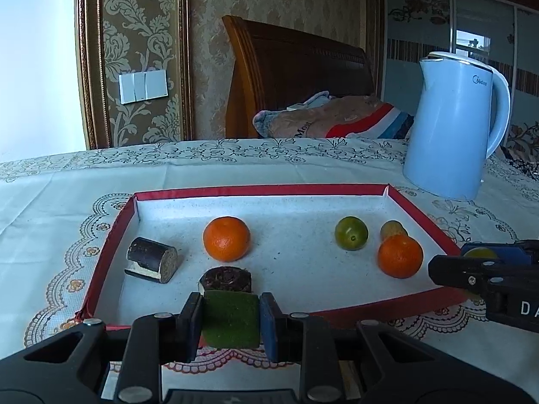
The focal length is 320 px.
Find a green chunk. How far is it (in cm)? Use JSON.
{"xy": [230, 314], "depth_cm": 13.5}
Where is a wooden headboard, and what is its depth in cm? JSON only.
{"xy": [280, 66], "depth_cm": 130.7}
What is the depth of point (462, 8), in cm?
213.9
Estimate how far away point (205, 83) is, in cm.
115.3
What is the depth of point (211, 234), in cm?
28.5
